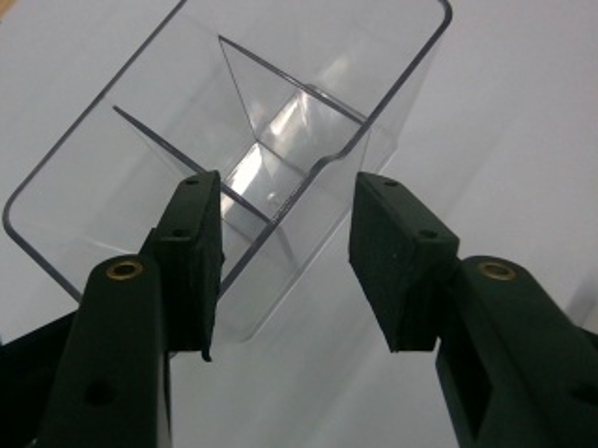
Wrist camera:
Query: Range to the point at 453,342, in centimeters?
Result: 7.9
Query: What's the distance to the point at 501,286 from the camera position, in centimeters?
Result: 7.3
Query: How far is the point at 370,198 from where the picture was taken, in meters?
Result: 0.101
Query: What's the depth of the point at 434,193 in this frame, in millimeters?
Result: 200
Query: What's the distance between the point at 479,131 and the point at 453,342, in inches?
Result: 6.1
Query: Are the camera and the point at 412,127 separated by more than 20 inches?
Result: no
